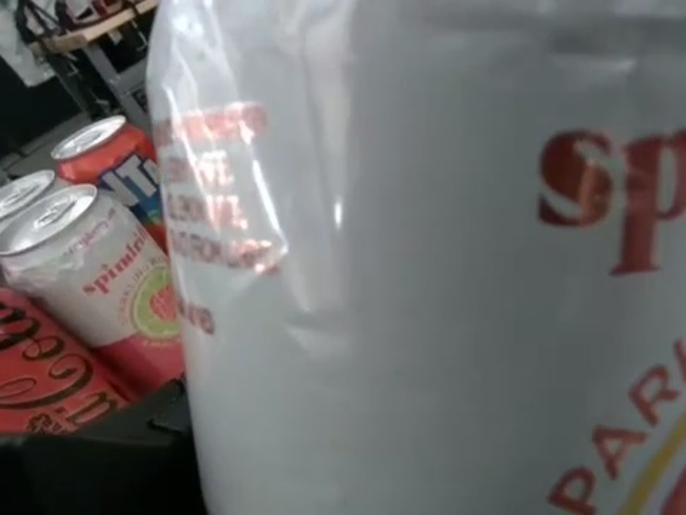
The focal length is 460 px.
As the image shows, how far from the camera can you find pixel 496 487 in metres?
0.049

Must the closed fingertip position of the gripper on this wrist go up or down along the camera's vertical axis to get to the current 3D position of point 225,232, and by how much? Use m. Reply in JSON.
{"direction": "up", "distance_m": 0.023}

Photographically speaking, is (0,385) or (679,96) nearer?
(679,96)

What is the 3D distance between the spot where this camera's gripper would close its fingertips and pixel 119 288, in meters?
0.180

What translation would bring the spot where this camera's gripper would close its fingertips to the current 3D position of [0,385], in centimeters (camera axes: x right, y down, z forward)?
(-15.5, 3.1, 8.5)

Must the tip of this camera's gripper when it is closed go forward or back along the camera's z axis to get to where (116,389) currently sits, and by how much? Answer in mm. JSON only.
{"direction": "forward", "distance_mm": 131}

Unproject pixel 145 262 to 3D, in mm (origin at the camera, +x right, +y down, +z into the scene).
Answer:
(-102, 3, 247)

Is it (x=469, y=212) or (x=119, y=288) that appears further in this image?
(x=119, y=288)

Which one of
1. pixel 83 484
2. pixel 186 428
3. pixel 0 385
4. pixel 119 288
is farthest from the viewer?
pixel 119 288

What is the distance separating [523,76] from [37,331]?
9.29 inches

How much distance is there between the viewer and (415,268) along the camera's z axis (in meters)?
0.047

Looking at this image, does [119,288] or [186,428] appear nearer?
[186,428]

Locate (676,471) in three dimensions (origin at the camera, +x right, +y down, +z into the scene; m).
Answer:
(0.038, 0.024, 0.049)

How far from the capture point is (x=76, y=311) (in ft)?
0.747

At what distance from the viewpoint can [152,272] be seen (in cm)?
24.9

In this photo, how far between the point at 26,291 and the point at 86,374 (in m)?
0.050

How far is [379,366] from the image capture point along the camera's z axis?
49 millimetres

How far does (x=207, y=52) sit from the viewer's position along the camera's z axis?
0.052 m

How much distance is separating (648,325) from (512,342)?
0.050ft

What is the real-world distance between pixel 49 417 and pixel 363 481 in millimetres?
205

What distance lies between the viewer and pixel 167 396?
0.229 ft

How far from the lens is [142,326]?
244 mm

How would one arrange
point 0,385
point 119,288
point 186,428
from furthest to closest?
point 119,288 > point 0,385 > point 186,428

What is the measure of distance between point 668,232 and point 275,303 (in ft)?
0.140

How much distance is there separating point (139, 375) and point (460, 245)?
0.242m

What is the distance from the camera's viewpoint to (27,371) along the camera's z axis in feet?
0.663

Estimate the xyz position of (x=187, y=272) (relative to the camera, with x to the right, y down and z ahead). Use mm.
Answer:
(-19, 2, 60)
